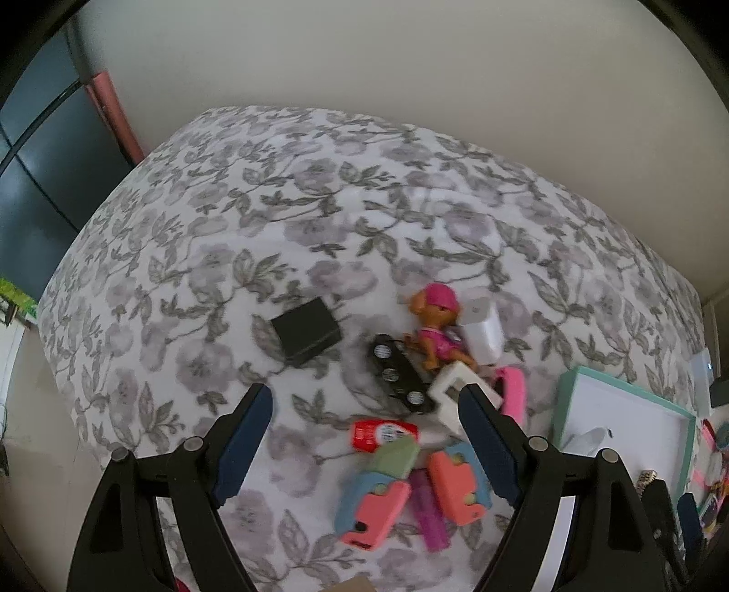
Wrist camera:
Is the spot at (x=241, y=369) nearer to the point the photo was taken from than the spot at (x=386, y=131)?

Yep

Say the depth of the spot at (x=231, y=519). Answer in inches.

7in

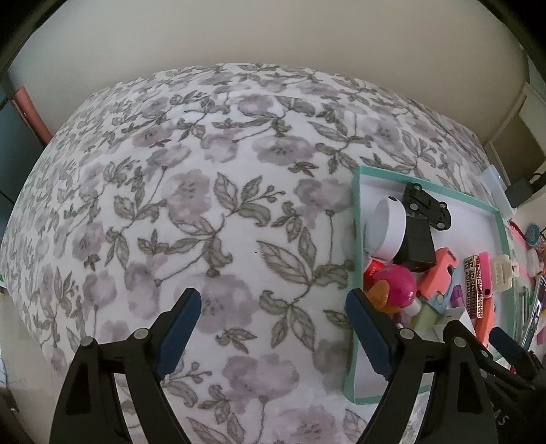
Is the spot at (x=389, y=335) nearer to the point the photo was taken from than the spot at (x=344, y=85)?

Yep

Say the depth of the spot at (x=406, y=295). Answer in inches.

5in

